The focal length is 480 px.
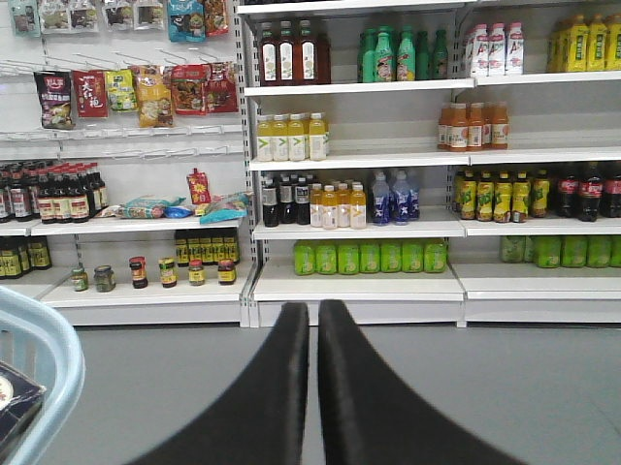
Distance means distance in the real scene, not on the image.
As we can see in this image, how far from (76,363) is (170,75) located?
2.043 m

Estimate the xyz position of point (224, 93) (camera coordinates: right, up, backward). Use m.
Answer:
(-0.370, 0.553, -2.154)

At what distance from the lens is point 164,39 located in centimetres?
213.1

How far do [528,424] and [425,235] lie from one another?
776 millimetres

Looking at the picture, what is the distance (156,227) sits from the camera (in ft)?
6.584

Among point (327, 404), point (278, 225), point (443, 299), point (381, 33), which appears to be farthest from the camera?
point (278, 225)

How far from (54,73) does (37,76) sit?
84 millimetres

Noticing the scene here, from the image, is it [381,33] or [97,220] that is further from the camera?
[97,220]

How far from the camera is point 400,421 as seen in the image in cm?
6.9

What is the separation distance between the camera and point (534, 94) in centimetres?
206.6

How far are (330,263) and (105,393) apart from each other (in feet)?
3.319

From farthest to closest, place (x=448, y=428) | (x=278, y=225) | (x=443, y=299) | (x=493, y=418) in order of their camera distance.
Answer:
(x=278, y=225), (x=443, y=299), (x=493, y=418), (x=448, y=428)

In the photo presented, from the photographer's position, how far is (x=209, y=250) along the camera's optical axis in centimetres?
227.7

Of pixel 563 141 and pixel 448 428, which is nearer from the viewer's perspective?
pixel 448 428

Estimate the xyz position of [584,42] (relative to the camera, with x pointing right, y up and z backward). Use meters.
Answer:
(1.044, 0.660, -1.821)

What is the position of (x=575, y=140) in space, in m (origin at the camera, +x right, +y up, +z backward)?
(1.175, 0.333, -2.117)

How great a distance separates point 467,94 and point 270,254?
3.781ft

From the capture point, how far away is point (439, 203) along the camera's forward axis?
7.362ft

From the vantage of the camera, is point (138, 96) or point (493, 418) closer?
point (493, 418)

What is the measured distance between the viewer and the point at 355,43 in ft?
6.819

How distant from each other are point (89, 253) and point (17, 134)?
64.4 cm

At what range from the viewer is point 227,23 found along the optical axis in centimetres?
208.6

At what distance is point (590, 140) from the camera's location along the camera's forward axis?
211.3cm
